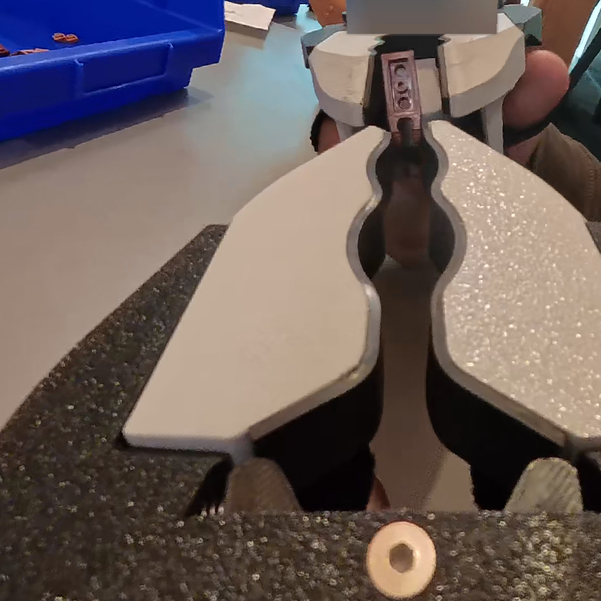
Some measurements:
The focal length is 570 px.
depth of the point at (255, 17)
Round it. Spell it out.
Sixty-three centimetres
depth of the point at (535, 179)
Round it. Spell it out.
Ten centimetres
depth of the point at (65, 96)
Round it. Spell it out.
Thirty-three centimetres
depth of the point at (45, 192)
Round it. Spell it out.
Thirty-one centimetres
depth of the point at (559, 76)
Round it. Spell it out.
Nineteen centimetres
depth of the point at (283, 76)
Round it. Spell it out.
Fifty-three centimetres
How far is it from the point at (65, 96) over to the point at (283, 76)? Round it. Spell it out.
Twenty-five centimetres
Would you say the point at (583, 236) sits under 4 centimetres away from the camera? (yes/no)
No
